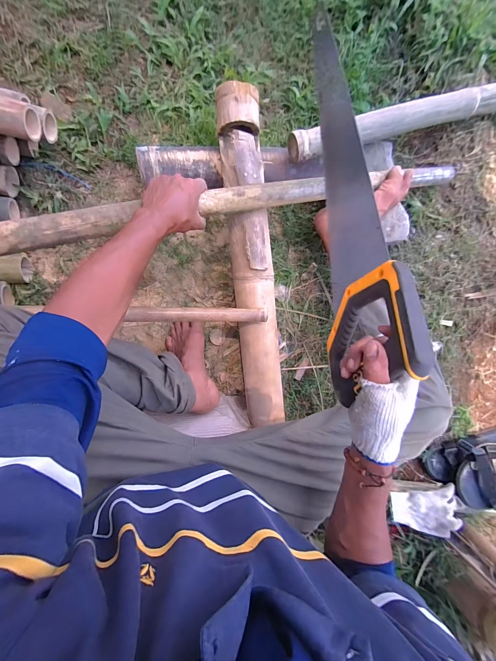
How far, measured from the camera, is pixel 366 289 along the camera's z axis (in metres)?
0.318

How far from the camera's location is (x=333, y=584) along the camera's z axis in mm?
253

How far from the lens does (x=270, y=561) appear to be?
250 mm

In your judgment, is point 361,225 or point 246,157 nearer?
point 361,225

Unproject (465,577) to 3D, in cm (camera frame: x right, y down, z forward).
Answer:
(48.0, 54.6, 61.3)

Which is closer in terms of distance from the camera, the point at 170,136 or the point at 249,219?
the point at 249,219

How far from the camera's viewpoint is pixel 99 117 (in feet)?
2.136

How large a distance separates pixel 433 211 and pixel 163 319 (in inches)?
30.27

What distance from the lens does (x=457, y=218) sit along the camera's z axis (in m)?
0.747

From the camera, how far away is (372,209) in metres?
0.321

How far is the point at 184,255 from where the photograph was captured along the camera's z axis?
0.705 m

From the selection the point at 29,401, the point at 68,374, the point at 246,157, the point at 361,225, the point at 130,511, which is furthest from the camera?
the point at 246,157

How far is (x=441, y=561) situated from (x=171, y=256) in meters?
0.977

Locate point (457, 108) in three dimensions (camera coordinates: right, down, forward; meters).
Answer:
(0.499, -0.530, 0.661)

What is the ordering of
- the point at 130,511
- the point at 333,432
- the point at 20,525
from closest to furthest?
the point at 20,525 < the point at 130,511 < the point at 333,432

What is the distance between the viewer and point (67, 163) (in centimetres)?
65.0

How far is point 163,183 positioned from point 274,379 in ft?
1.429

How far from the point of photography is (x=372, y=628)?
218 mm

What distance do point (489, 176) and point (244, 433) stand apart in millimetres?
934

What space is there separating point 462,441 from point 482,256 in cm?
48.6

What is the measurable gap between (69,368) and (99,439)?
0.178 m

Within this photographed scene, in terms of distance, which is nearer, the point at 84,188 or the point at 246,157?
the point at 246,157

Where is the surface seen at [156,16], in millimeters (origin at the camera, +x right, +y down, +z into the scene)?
(-228, -787, 695)
